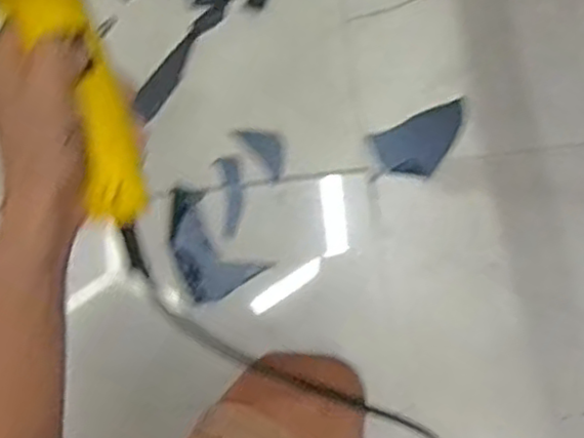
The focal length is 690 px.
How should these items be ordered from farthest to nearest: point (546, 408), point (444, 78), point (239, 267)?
1. point (444, 78)
2. point (239, 267)
3. point (546, 408)

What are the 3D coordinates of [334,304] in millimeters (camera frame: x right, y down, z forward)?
(49, 99, 789)

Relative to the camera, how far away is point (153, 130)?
2.979ft

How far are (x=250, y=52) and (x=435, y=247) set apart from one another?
37.1 cm

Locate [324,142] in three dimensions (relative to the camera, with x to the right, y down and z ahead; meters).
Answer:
(0.042, -0.095, 0.888)

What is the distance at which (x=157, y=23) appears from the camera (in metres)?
0.97

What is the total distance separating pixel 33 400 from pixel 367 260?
494mm

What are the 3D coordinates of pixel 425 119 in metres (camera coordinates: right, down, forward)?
(0.172, -0.125, 0.898)

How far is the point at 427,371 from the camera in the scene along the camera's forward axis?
2.476 ft

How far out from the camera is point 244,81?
93.7 cm

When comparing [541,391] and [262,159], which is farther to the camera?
[262,159]

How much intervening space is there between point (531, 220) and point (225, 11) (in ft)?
1.64

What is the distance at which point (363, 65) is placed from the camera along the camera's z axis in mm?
941

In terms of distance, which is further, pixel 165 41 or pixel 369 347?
pixel 165 41

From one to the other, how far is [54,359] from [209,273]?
44.3 centimetres

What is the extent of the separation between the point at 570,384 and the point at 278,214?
0.39 m

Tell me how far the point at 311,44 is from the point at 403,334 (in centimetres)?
42.0

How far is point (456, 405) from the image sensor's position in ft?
2.43

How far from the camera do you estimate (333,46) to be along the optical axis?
3.135ft

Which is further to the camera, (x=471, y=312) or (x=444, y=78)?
(x=444, y=78)

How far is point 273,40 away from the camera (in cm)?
96.3

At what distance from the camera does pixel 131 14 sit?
0.98m

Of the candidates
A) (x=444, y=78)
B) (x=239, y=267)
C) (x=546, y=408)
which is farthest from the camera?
(x=444, y=78)
